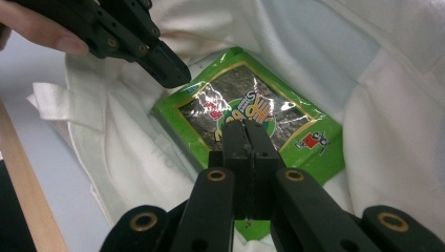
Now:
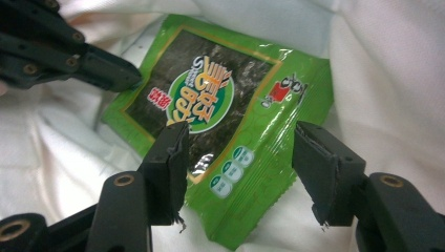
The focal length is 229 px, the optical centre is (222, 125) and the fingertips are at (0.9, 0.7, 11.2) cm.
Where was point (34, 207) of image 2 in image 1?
[97, 160]
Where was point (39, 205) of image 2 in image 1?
[100, 162]
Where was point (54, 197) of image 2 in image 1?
[108, 160]
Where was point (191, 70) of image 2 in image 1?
[244, 99]
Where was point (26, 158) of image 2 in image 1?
[97, 123]
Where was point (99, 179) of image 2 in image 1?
[151, 156]
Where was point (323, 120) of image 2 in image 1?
[336, 171]
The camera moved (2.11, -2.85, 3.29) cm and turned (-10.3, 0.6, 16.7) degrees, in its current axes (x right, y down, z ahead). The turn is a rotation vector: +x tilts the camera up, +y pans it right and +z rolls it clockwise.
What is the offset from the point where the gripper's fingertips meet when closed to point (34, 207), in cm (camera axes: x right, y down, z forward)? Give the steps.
Same point in image 1: (97, 160)
Lens distortion: small
Corrected for the turn = (97, 160) rotated by (10.3, -0.6, -16.7) degrees = (106, 153)
Disparity in x = 106 − 34 = 72 px
Pixels from centre = 106 − 222 = -116 px
Depth = (focal length × move right − pixels from centre × move ahead) / disparity = (229 × 2.11 − (-116) × 3.29) / 72 = (483.19 − (-381.64)) / 72 = 864.83 / 72 = 12.0 cm
Right of the camera = (x − centre x) × depth / focal length = (34 − 222) × 12.0 / 229 = -9.9 cm
Down from the camera = (y − centre y) × depth / focal length = (207 − 125) × 12.0 / 229 = 4.3 cm
Offset = (right, down, depth) − fingertips = (-9.9, 4.3, 12.0) − (0.9, 0.7, 11.2) = (-10.8, 3.6, 0.8) cm
Between the fingers? no
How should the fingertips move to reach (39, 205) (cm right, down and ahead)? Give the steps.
Same point in image 1: (100, 162)
Lens distortion: small
Corrected for the turn = (100, 162) rotated by (10.3, -0.6, -16.7) degrees = (110, 154)
Disparity in x = 110 − 39 = 71 px
Pixels from centre = 110 − 222 = -112 px
Depth = (focal length × move right − pixels from centre × move ahead) / disparity = (229 × 2.11 − (-112) × 3.29) / 71 = (483.19 − (-368.48)) / 71 = 851.67 / 71 = 12.0 cm
Right of the camera = (x − centre x) × depth / focal length = (39 − 222) × 12.0 / 229 = -9.6 cm
Down from the camera = (y − centre y) × depth / focal length = (205 − 125) × 12.0 / 229 = 4.2 cm
Offset = (right, down, depth) − fingertips = (-9.6, 4.2, 12.0) − (0.9, 0.7, 11.2) = (-10.5, 3.5, 0.8) cm
Between the fingers? no
